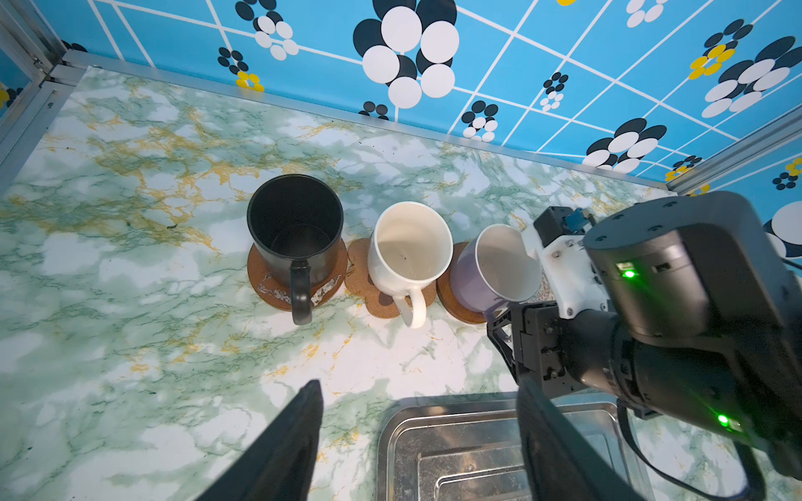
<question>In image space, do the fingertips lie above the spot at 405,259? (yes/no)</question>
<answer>no</answer>
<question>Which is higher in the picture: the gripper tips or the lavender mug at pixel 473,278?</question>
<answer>the lavender mug at pixel 473,278</answer>
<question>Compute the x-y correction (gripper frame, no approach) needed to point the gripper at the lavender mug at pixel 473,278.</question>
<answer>right 6.6 centimeters / down 9.4 centimeters</answer>
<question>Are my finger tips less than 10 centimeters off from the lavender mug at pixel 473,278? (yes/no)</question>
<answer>no</answer>
